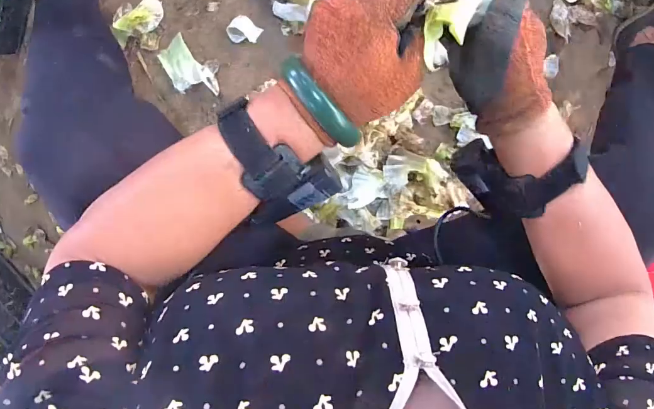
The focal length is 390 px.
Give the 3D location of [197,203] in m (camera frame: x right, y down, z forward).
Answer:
(-0.079, 0.001, 0.230)

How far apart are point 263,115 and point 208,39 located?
1.181 feet

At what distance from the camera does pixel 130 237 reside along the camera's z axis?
8.82 inches

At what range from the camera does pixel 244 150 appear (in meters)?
0.23

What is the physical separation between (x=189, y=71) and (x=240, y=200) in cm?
35.9

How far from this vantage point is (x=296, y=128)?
0.749 feet

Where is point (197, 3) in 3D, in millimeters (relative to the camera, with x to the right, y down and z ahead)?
(-190, -291, 488)

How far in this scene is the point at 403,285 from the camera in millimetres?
218

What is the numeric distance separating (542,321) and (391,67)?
0.575 feet

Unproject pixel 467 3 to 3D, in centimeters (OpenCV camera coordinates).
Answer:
(9.3, -12.4, 21.2)

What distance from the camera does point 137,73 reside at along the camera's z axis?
0.51 m

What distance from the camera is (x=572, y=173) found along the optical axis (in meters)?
0.23

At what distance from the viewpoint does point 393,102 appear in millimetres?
227

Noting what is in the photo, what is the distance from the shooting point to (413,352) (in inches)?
7.02

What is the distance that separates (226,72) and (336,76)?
0.37 m

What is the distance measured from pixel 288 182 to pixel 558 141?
18.4cm

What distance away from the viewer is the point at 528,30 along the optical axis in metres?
0.21
